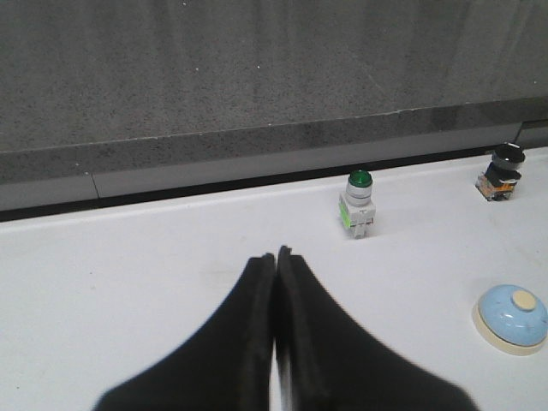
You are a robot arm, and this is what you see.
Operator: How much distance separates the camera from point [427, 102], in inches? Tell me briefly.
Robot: Along the camera's viewing axis, point [427, 102] is 21.1in out.
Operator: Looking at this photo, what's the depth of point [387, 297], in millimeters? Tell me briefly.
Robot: In this image, the depth of point [387, 297] is roughly 426mm.
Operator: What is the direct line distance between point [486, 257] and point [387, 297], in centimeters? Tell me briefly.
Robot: The direct distance between point [486, 257] and point [387, 297] works out to 13.2cm.
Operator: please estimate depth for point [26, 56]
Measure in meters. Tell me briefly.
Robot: Along the camera's viewing axis, point [26, 56] is 0.609m out.
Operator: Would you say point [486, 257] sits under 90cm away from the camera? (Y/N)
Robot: Y
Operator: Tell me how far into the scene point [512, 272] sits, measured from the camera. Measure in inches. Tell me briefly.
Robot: The camera sees point [512, 272] at a depth of 17.8in.
